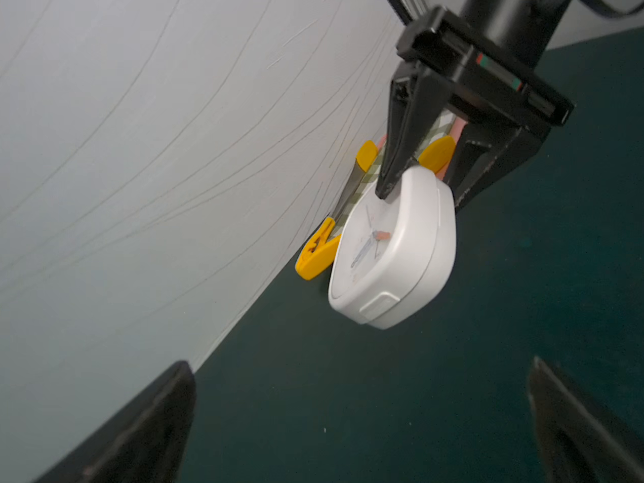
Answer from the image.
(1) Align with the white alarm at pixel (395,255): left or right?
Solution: Right
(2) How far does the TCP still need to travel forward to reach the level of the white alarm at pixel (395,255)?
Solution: About 2.4 inches
